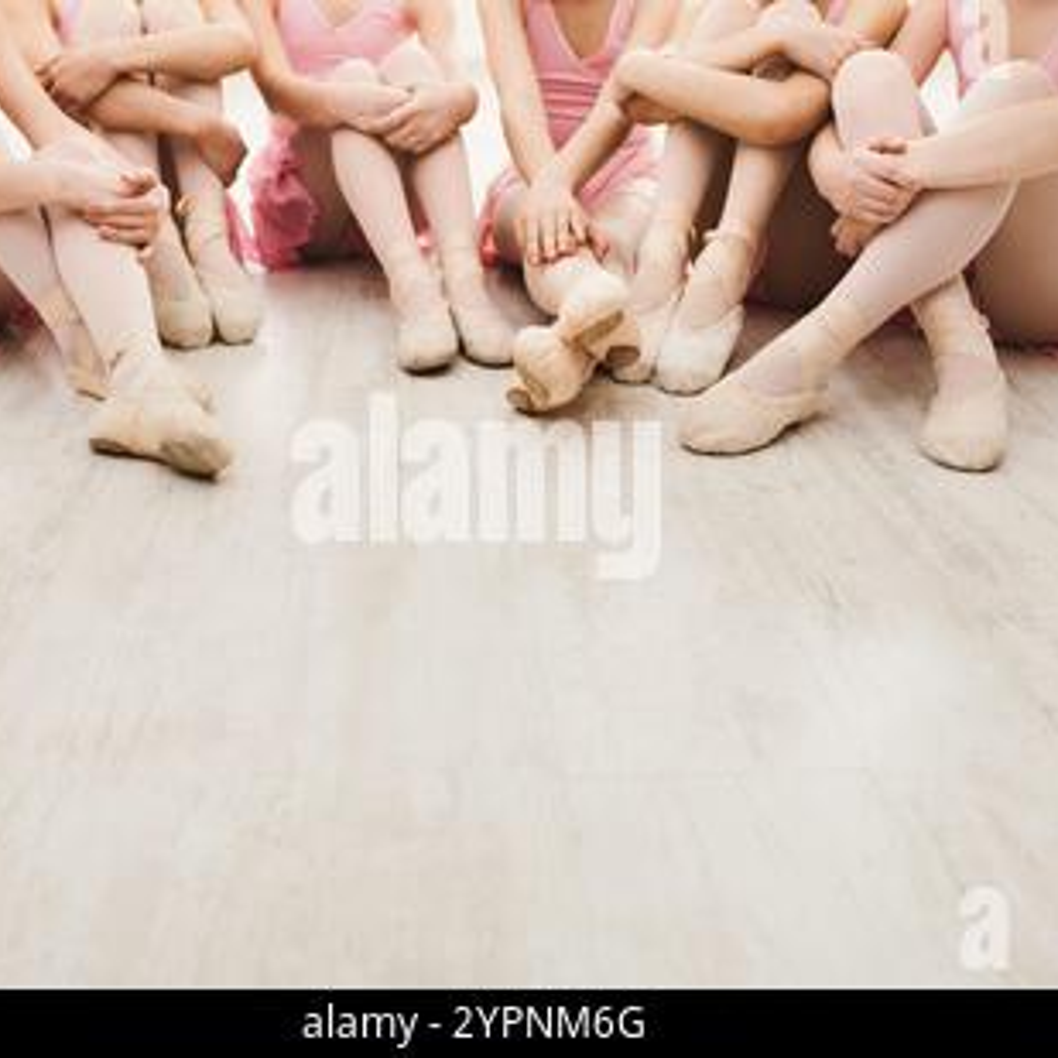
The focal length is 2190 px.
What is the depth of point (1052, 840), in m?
1.49
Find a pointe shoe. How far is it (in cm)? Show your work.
Position in the image: (974, 402)
Endpoints: (950, 282), (974, 470)
Span in the image = √((974 − 950)² + (470 − 282)²) = 190 px
True span ≈ 17.3 cm
Distance = focal length × true span ÷ span in the image = 2190 × 17.3 ÷ 190 = 199.4 cm
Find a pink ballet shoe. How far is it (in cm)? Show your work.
Position in the image: (155, 419)
Endpoints: (114, 381), (224, 470)
Span in the image = √((224 − 114)² + (470 − 381)²) = 141 px
True span ≈ 12.6 cm
Distance = focal length × true span ÷ span in the image = 2190 × 12.6 ÷ 141 = 195.7 cm
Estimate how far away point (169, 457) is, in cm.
193.6
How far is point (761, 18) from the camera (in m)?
2.21
